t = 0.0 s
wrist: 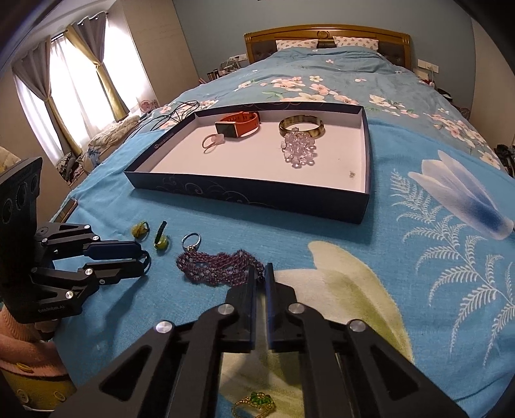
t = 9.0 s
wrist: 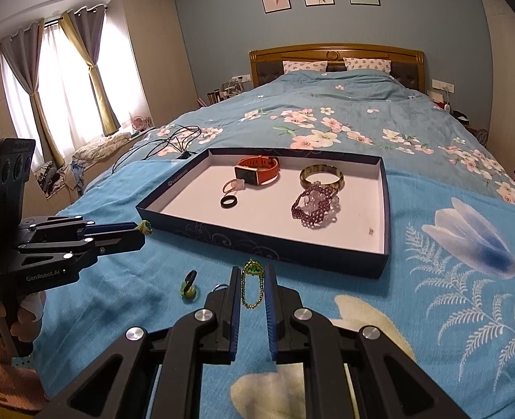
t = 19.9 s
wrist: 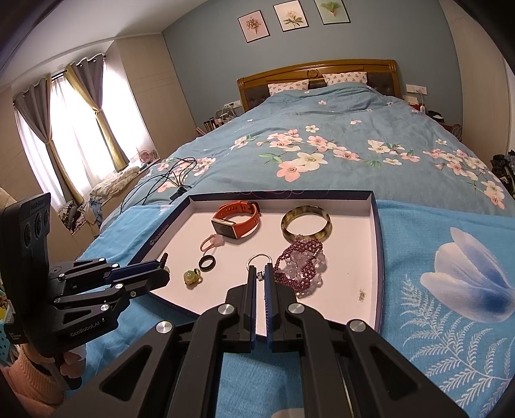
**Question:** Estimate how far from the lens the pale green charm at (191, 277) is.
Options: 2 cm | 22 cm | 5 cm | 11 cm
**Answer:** 22 cm

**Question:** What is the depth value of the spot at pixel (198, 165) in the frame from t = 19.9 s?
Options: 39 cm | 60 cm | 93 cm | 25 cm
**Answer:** 93 cm

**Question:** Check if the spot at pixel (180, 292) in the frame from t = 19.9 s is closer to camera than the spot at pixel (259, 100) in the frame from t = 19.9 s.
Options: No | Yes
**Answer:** Yes

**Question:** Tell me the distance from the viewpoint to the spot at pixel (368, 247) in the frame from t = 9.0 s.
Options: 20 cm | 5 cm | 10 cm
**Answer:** 20 cm

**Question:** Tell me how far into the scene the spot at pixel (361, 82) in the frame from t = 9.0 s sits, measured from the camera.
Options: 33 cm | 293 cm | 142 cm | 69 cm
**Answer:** 142 cm

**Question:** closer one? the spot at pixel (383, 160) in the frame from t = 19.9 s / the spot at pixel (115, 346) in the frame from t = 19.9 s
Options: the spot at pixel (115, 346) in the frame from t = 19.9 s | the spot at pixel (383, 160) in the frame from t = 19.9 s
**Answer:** the spot at pixel (115, 346) in the frame from t = 19.9 s

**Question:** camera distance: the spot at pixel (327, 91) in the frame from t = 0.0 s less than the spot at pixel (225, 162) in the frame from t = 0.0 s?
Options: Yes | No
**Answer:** No

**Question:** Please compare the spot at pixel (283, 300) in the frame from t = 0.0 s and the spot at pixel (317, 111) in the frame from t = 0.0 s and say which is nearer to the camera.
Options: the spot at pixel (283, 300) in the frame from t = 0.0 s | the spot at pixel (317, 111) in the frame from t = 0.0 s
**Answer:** the spot at pixel (283, 300) in the frame from t = 0.0 s

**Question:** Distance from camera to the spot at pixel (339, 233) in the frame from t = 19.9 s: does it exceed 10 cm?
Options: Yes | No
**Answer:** Yes

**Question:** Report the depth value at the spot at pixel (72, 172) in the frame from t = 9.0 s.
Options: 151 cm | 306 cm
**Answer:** 151 cm

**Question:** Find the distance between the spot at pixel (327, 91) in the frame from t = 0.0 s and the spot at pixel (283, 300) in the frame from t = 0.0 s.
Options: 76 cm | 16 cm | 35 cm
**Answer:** 76 cm

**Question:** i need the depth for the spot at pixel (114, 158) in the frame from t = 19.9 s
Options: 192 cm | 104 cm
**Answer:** 192 cm

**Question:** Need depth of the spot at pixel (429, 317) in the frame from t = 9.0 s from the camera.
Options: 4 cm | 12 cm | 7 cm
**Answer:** 12 cm

